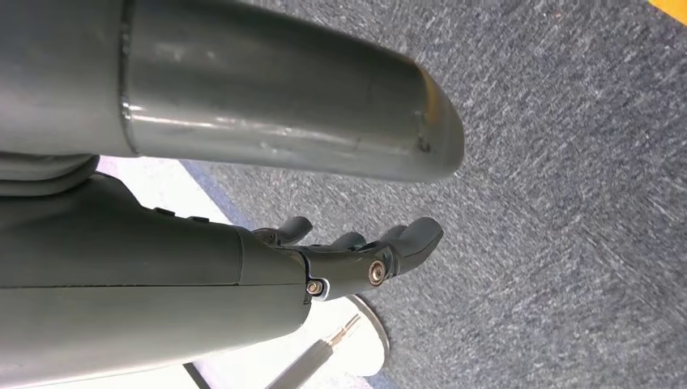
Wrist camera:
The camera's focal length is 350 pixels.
The distance from the camera to the point at (684, 125) is 17.1 inches.
The distance from the camera to the point at (433, 206) is 27.6 inches.
The distance from the camera to the point at (407, 198) is 28.8 inches.
The distance from the camera to the point at (556, 51) is 19.1 inches.
The distance from the camera to the point at (649, 320) is 21.3 inches.
The distance from the camera to the point at (504, 195) is 23.8 inches.
The distance from the point at (649, 320) to the point at (433, 206) is 15.0 inches.
The photo places the point at (547, 26) at a depth of 18.9 inches.
